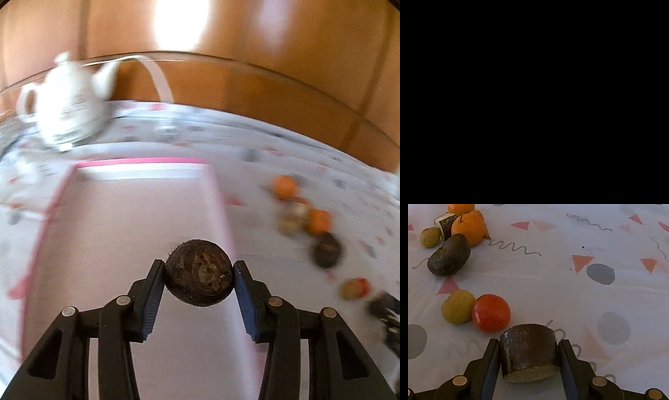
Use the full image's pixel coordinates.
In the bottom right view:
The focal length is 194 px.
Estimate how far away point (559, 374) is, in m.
0.12
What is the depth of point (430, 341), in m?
0.13
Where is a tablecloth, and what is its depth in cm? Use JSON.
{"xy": [627, 275], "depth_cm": 18.0}
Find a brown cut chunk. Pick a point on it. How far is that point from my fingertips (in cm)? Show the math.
Where the fingertips would meet: at (530, 345), depth ≈ 12.9 cm
Brown cut chunk: at (529, 352), depth ≈ 10.0 cm
Ahead = object depth - fingertip depth = 10.0 - 12.9 = -2.9 cm
Right of the fingertips ≈ -0.1 cm
Down from the fingertips ≈ -0.5 cm
Distance = sqrt(ahead^2 + right^2 + down^2) = sqrt((-2.9)^2 + (-0.1)^2 + (-0.5)^2) = 2.9 cm
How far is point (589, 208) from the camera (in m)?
0.27
